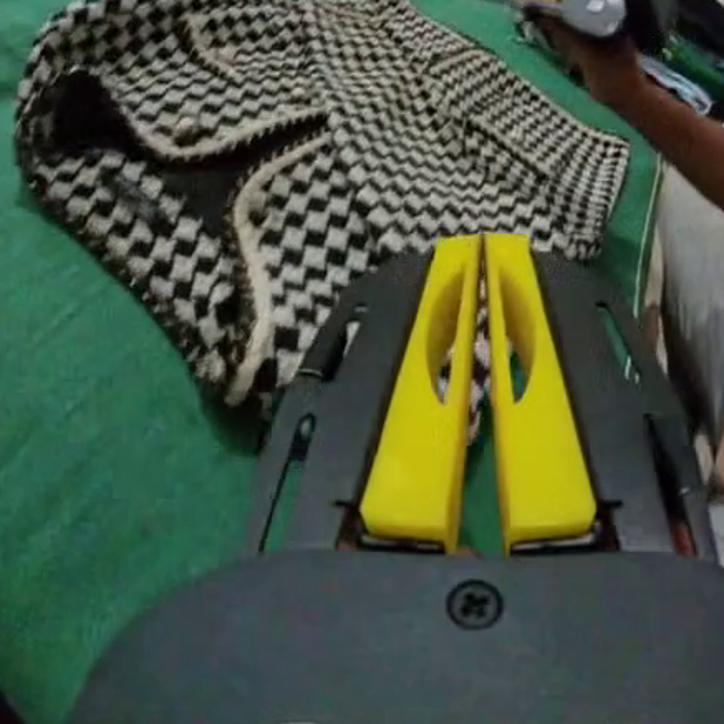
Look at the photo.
> Looking at this photo, would you say pixel <209, 229> is nearer to the camera than pixel <588, 193>? Return a boolean.
true
> Looking at this photo, would you say pixel <393, 605> is nearer to the camera than pixel <108, 352>? Return a boolean.
true
> Looking at this photo, would you say pixel <497, 82> is nearer to the camera than pixel <224, 423>? Return a boolean.
false
> Find the distance between pixel <108, 352> and pixel <393, 605>.
around 22.9cm
> Let me know the depth of pixel <438, 144>.
around 40.4cm
